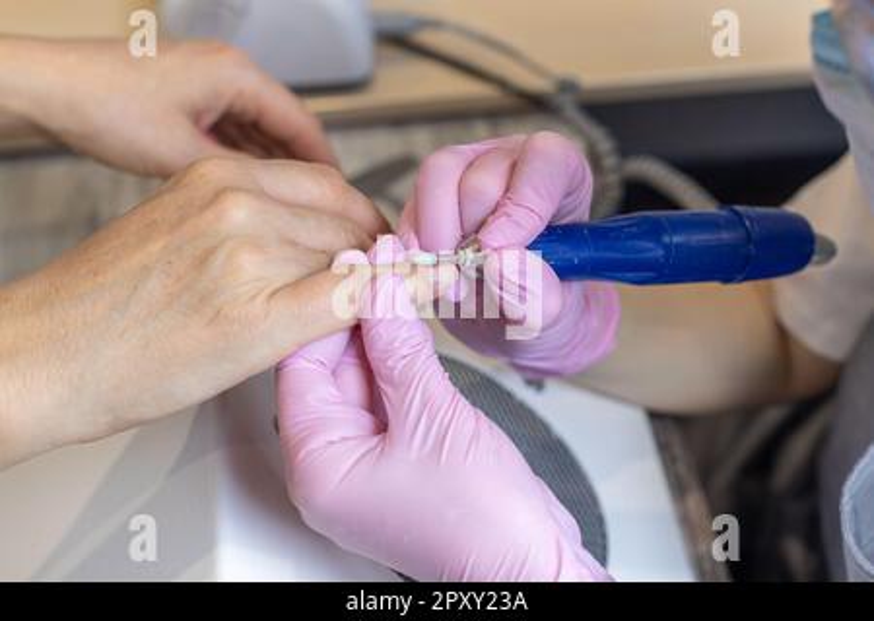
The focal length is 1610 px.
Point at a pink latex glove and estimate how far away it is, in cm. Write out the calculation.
Location: (414, 460)
Opposite edges: (294, 356), (608, 577)
Apparent size = √((608 - 294)² + (577 - 356)²) = 384 px
Real size ≈ 13.5 cm
Depth = focal length × real size / apparent size = 1610 × 13.5 / 384 = 56.6 cm
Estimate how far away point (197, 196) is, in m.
0.60
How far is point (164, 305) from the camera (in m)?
0.59
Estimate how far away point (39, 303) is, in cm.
60.2
